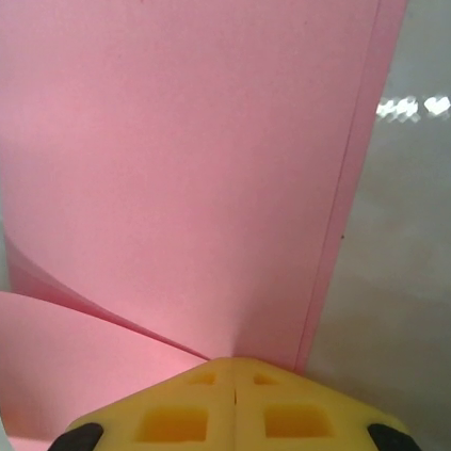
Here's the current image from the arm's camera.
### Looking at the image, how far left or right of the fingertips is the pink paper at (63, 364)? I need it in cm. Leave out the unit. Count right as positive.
-5.4

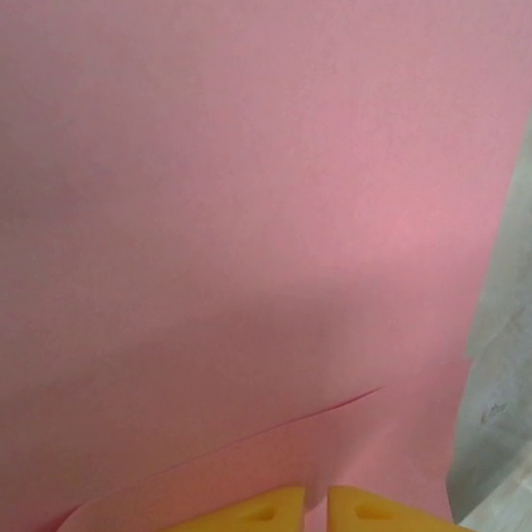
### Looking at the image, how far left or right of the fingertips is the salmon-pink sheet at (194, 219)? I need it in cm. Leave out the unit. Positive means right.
-1.3

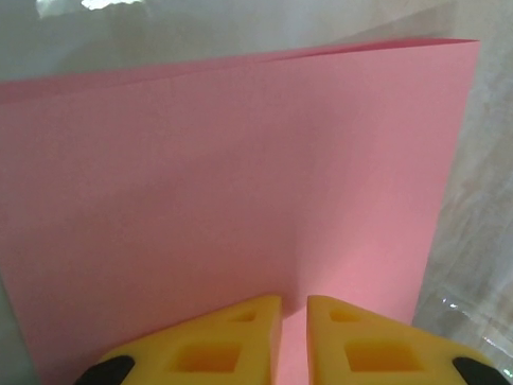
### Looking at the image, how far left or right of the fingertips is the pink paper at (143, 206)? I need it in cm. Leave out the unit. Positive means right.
-2.2

